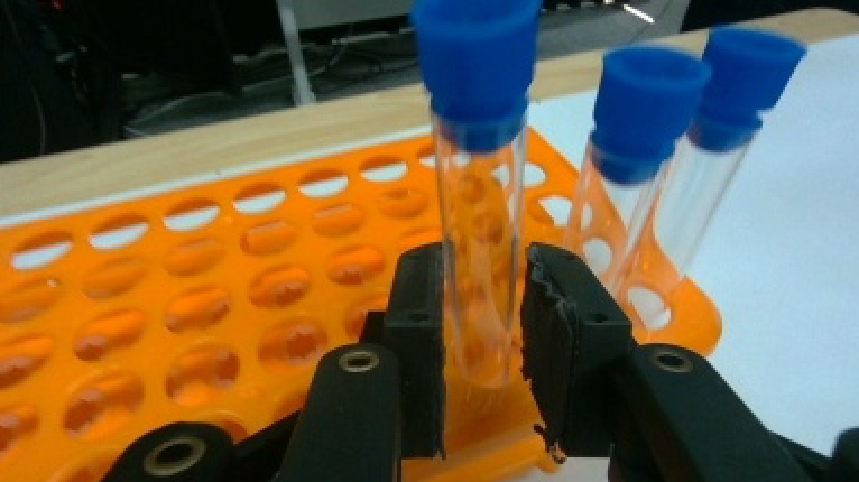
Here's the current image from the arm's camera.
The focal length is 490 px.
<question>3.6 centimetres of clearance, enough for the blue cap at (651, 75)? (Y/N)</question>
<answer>Y</answer>
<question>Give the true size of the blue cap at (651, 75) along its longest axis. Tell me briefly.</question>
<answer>2.2 centimetres, roughly.</answer>
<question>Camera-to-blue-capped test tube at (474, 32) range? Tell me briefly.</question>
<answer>I'd say 5.7 centimetres.</answer>
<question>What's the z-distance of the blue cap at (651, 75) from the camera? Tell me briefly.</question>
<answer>Maybe 7.4 centimetres.</answer>
